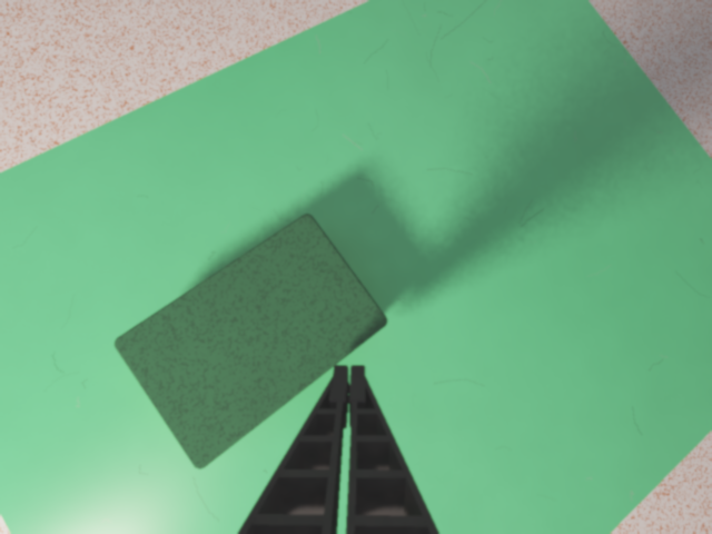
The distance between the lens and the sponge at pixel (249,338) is 12cm.
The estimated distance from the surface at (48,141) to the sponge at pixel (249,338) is 16cm.
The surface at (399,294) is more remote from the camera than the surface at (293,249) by 3cm.
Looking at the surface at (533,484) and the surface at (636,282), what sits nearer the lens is the surface at (533,484).
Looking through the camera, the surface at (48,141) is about 14cm away.
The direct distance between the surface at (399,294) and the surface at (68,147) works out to 20cm.
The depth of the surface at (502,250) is 16cm.
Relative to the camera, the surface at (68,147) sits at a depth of 14cm.
